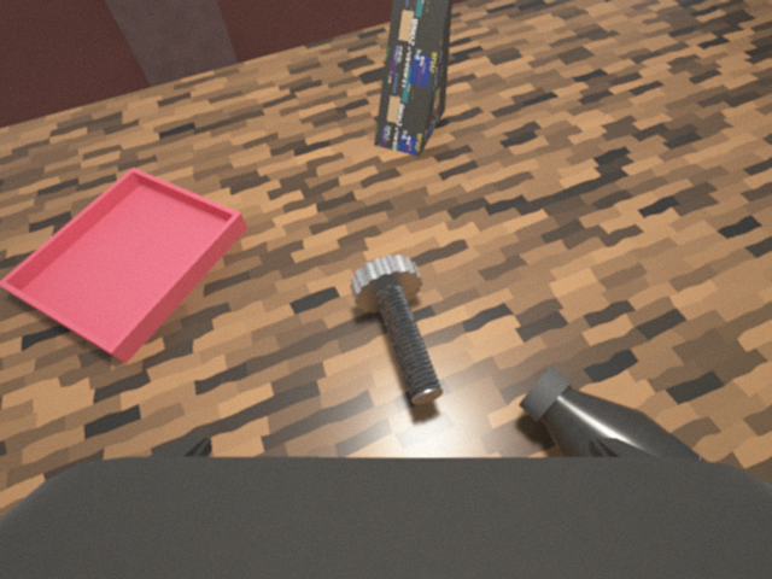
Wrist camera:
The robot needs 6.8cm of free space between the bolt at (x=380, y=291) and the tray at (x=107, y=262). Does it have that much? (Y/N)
Y

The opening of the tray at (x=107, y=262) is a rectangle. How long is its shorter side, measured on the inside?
11.4cm

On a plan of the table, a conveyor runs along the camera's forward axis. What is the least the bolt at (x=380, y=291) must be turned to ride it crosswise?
73°

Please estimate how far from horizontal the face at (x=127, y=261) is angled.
0°

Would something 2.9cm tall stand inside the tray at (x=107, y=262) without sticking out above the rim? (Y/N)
N

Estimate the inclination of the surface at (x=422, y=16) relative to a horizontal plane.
60°

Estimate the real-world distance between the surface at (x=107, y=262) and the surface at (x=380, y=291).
22.6cm

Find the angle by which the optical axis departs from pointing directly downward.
33°

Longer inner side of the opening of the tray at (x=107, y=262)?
12.9cm

